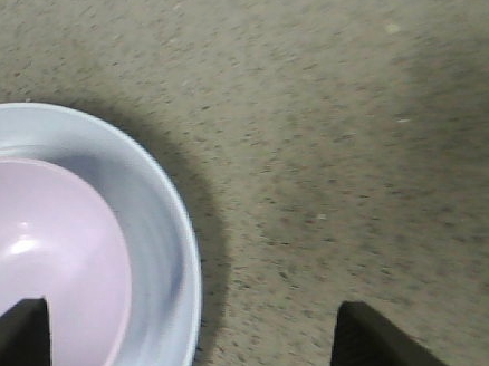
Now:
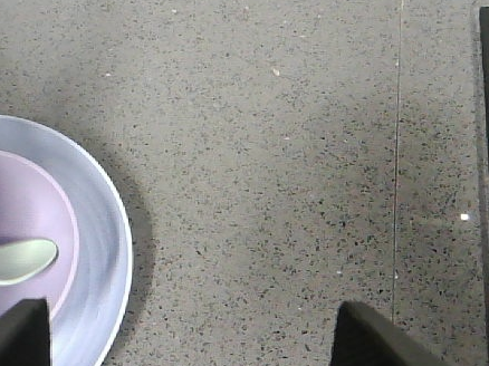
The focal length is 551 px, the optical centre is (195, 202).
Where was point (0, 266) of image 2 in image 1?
hidden
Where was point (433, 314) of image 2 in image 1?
out of view
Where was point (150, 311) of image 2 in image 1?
[222, 349]
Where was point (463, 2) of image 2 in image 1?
out of view
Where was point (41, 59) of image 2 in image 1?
[91, 26]
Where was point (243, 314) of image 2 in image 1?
hidden
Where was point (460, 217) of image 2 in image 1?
out of view
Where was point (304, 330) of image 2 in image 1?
out of view
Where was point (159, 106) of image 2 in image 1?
[231, 82]
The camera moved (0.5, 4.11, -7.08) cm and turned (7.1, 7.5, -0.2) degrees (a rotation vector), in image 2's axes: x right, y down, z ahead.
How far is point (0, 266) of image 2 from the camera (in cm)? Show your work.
Match in image 1: hidden, so can't triangulate
Estimated depth ≈ 33.0 cm
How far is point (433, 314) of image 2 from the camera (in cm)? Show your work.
Match in image 1: out of view, so can't triangulate
Estimated depth ≈ 33.4 cm
